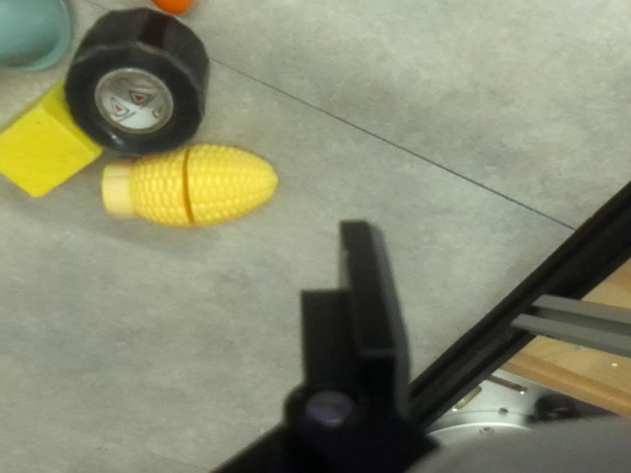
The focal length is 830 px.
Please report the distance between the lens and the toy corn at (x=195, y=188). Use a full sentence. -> The estimated depth of the toy corn at (x=195, y=188) from the camera is 36.7 centimeters.
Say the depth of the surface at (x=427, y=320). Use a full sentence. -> From the viewpoint of this photo, the surface at (x=427, y=320) is 47.5 centimeters away.
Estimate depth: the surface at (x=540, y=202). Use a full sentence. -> The surface at (x=540, y=202) appears at a camera distance of 41.0 centimeters.
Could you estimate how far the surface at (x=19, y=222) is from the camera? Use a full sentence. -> The camera sees the surface at (x=19, y=222) at a depth of 43.2 centimeters.
